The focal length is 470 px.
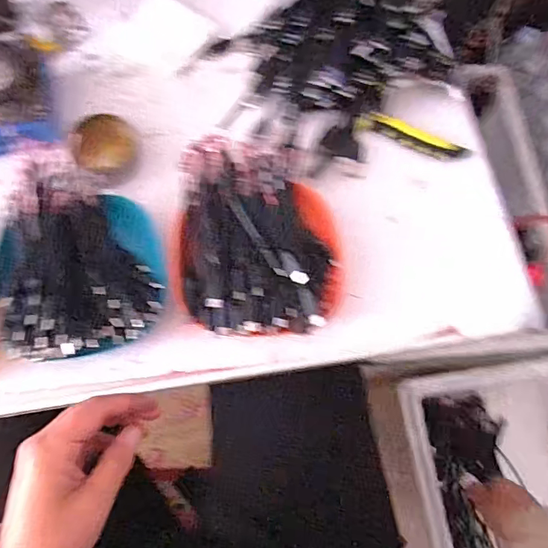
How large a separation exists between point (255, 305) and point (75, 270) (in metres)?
0.147

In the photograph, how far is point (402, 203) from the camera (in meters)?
0.460

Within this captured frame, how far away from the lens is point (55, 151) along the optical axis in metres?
0.399

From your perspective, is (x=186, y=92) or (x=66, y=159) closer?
(x=66, y=159)

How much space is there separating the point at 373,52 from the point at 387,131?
71 mm

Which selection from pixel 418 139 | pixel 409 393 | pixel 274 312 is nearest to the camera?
pixel 274 312

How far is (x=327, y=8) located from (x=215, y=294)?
324 millimetres

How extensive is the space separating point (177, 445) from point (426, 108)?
702mm

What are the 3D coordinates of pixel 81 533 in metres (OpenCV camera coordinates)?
(-0.119, 0.161, 0.272)

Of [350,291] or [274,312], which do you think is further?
[350,291]

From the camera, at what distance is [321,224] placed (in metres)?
0.409

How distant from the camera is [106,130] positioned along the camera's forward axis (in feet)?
1.424

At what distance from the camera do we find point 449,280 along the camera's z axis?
1.433 feet

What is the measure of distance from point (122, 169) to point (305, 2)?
267 millimetres

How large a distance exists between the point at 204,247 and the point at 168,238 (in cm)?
3.4

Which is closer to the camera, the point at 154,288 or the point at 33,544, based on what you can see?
the point at 33,544

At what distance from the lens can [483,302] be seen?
426 millimetres

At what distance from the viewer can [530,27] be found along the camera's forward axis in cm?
93.8

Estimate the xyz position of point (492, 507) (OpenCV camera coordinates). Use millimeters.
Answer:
(231, 250, 510)

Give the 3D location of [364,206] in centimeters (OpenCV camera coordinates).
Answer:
(8.3, -6.1, 45.8)

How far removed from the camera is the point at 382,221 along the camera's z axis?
456 millimetres

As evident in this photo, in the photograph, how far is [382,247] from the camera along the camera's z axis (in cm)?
45.0

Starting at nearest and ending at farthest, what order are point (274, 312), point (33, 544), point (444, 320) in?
1. point (33, 544)
2. point (274, 312)
3. point (444, 320)
